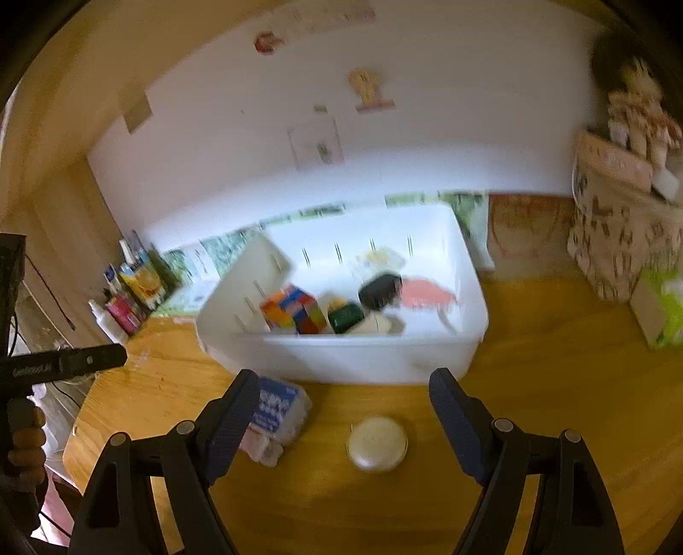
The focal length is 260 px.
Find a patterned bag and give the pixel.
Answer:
[619, 239]

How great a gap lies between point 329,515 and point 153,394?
33.2cm

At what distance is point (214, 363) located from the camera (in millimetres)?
344

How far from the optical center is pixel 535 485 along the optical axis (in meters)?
0.14

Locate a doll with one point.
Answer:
[636,106]

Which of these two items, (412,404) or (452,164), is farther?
(452,164)

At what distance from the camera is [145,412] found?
0.969ft

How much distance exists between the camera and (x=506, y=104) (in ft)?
0.74

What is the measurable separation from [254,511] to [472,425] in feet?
0.78

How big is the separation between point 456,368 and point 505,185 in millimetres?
278

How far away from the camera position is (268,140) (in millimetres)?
322

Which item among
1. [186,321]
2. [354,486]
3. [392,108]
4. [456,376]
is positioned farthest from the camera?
[186,321]

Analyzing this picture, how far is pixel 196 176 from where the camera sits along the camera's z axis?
1.215ft

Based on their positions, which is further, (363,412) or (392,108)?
(392,108)

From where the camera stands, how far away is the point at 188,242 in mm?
473

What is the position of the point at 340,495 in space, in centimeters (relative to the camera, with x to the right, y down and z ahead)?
(-0.4, 17.1, 18.7)

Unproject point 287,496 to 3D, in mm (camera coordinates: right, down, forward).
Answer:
(-54, 182, 192)

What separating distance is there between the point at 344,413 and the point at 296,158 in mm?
340

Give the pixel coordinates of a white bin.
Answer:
(342, 358)

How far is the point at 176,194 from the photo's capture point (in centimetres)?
39.8
